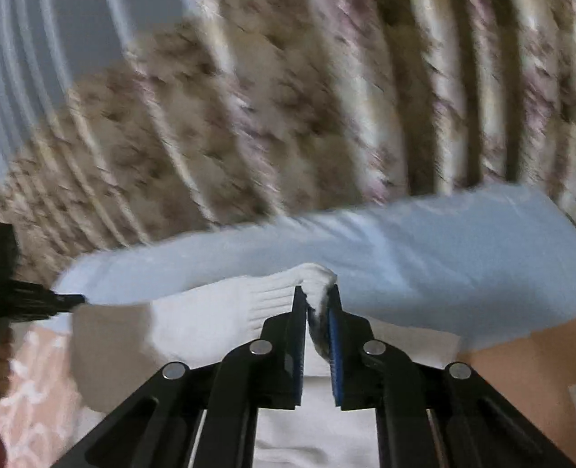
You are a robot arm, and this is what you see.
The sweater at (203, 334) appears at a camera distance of 16 cm.
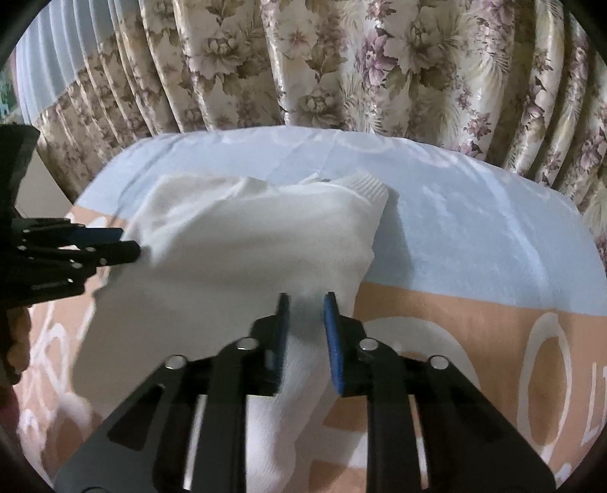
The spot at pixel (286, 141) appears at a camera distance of 33 cm.
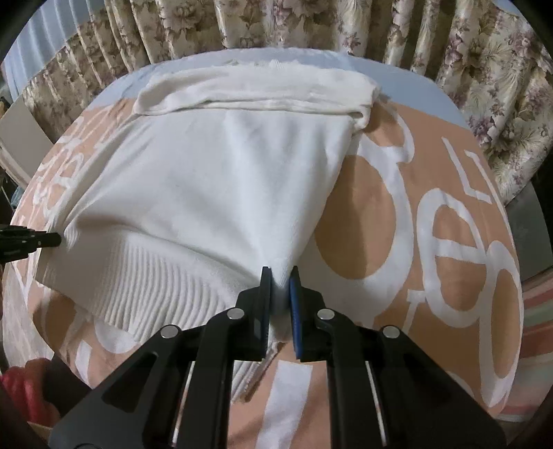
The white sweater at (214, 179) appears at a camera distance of 20 cm.
